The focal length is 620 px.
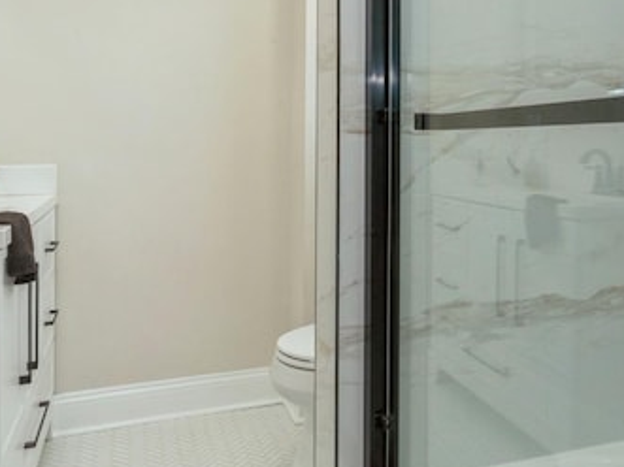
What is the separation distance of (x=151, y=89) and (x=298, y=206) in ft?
2.55

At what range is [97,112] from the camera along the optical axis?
2.55 meters

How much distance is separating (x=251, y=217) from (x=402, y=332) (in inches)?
61.8

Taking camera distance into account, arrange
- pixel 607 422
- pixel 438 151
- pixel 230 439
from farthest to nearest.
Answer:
pixel 230 439 > pixel 438 151 > pixel 607 422

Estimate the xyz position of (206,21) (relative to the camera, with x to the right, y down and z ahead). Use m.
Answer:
(-0.44, -0.90, 2.61)

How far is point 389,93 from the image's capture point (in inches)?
49.5

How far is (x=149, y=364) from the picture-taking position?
272cm

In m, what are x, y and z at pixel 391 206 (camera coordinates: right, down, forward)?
(0.17, -0.06, 1.27)

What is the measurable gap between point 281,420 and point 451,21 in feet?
6.38

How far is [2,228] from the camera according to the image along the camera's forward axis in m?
1.53

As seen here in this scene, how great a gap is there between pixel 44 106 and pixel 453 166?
6.17 ft

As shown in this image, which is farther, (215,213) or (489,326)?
(215,213)

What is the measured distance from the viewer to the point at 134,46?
2.56 meters

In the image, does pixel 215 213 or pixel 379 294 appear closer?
pixel 379 294

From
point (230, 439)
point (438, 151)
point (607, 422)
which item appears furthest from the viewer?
point (230, 439)

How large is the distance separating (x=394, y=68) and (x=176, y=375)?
6.28 ft

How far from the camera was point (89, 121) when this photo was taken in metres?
2.55

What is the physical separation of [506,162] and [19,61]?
6.79 feet

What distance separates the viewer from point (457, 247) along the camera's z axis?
122cm

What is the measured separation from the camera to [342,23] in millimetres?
1246

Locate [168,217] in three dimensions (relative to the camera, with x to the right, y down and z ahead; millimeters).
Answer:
(-592, -75, 2682)

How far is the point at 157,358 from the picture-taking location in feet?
8.94

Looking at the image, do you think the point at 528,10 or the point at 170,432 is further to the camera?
the point at 170,432
